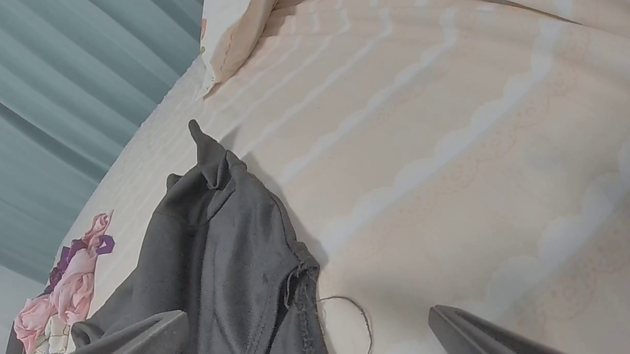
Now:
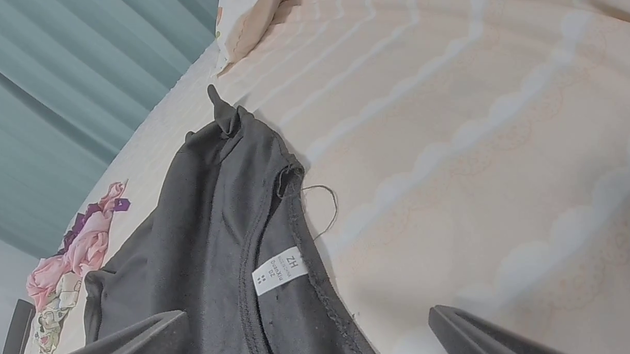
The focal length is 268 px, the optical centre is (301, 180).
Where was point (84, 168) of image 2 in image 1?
[74, 186]
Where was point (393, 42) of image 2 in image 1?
[425, 71]
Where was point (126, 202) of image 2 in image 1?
[111, 242]
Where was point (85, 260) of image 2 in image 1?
[70, 306]
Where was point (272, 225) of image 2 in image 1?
[280, 343]
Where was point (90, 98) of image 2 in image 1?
[77, 115]
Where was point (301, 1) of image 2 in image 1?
[295, 10]
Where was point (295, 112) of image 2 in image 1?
[299, 164]
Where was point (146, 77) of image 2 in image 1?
[134, 93]
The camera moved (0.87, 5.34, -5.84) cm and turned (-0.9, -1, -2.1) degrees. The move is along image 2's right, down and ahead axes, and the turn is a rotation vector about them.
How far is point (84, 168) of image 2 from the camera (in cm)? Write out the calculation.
In image 1: (74, 186)
Lens distortion: too large to triangulate
Depth by eye ≈ 156.9 cm
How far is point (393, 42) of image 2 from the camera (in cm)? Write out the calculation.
In image 1: (425, 71)
Lens distortion: too large to triangulate
Depth by eye ≈ 23.6 cm
